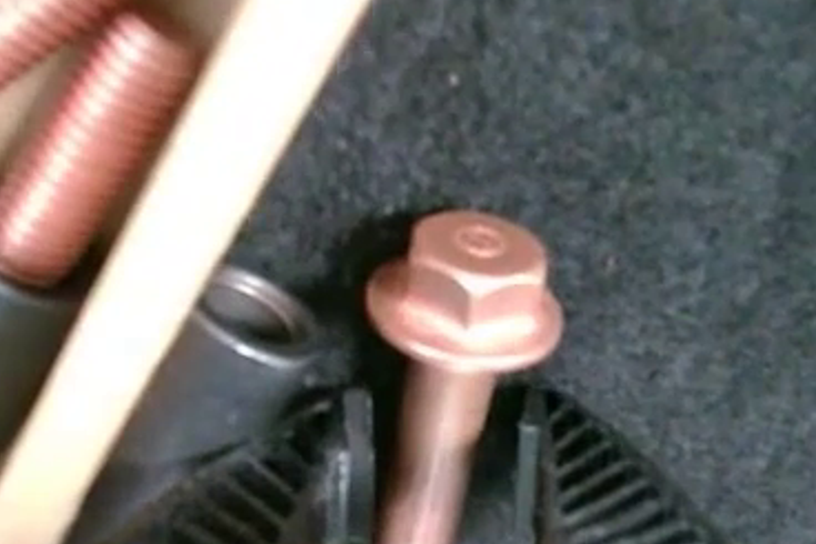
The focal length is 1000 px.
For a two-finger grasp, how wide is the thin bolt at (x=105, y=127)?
1.1 centimetres
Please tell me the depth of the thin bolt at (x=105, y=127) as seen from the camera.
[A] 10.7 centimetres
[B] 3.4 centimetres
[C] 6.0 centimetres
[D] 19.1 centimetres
[A]
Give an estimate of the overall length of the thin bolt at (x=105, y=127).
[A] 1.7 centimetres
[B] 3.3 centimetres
[B]
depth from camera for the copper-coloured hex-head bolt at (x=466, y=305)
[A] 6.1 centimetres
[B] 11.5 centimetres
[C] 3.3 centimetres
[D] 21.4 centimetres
[B]
